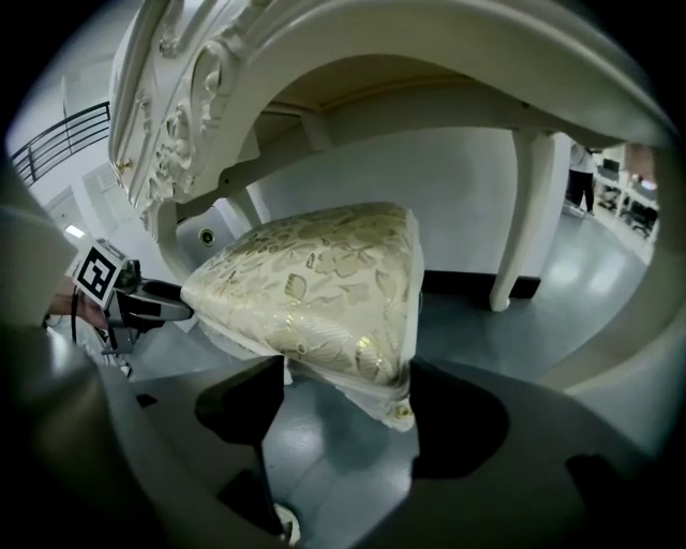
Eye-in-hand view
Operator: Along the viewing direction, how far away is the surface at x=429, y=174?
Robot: Approximately 35.8cm.
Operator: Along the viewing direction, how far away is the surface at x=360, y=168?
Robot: Approximately 41.4cm.
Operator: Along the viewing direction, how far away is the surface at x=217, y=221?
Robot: Approximately 62.1cm.
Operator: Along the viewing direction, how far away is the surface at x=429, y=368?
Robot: Approximately 6.2cm.
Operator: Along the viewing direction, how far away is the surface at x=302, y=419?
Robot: Approximately 35.7cm.
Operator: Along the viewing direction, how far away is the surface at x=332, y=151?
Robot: Approximately 40.1cm.
